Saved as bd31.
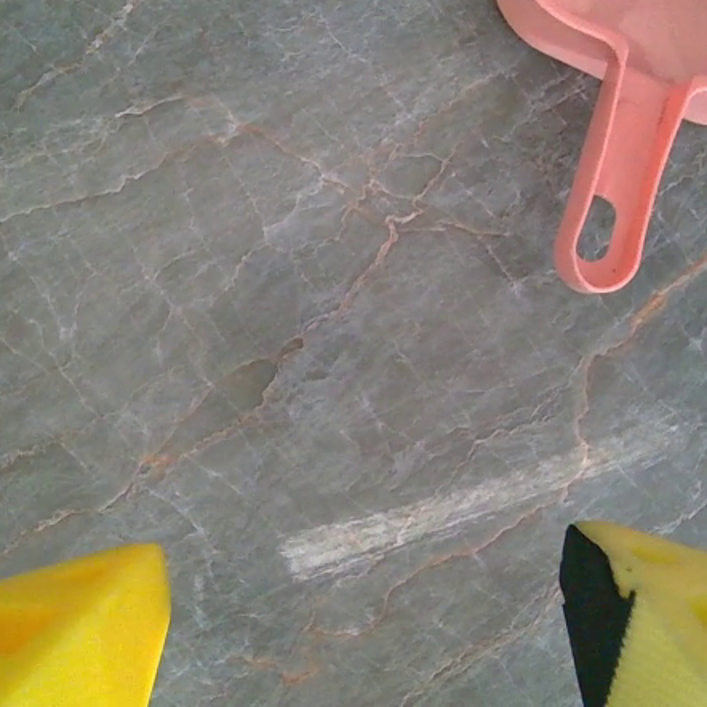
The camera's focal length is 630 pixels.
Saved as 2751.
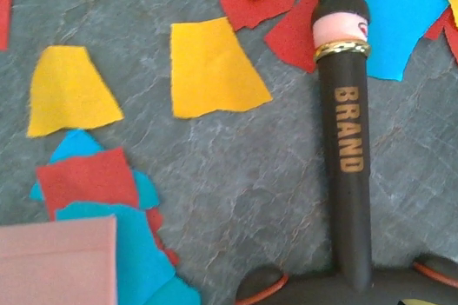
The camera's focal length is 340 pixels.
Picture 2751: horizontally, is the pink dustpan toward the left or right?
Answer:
left
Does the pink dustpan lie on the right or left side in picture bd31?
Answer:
right
